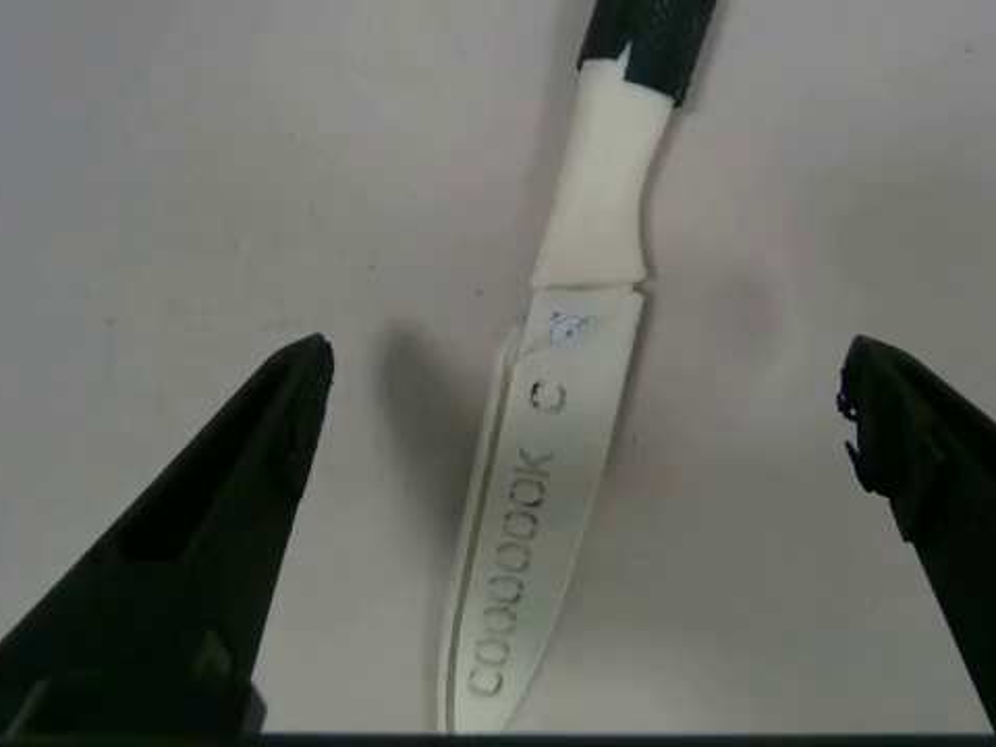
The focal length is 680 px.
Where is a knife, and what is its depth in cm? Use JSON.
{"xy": [561, 362], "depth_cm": 14.4}
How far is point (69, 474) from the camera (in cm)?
15.5
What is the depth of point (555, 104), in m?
0.147
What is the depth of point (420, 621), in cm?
16.1
